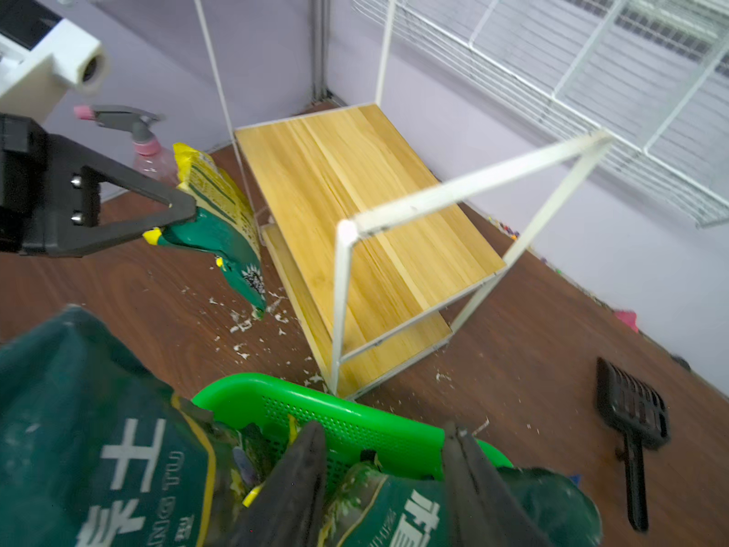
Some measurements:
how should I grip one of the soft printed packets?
Pinch it gently, don't squeeze hard.
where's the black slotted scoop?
It's lying on the brown floor near the wall, on the right side.
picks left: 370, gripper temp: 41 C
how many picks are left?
There are 370 picks left.
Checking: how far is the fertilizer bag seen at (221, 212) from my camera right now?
26.5 cm
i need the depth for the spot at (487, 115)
54.8 cm
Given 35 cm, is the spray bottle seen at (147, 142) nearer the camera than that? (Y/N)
N
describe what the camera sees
A robot gripper holds a green and yellow packet near a small wooden shelf with a white metal frame, with more green packets and a green basket in front, and a spray bottle and a black scoop on the brown floor.
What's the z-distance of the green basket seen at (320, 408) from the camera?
33.9 cm
